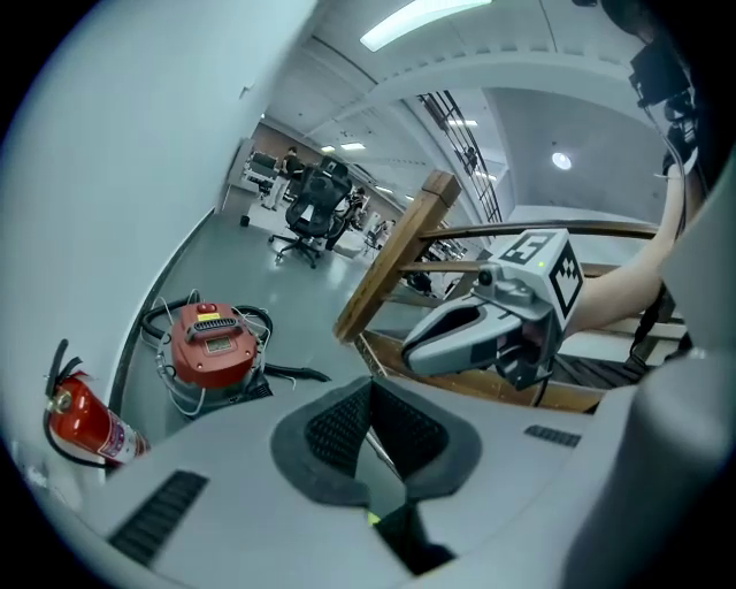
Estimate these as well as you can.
How far into the scene is the surface at [423, 143], counting from the camera? -> 2.32 meters
Looking at this photo, what's the depth of the surface at [253, 163]? -> 3.32 meters
Which is closest to the camera between the surface at [363, 350] and the surface at [503, 275]? -> the surface at [503, 275]
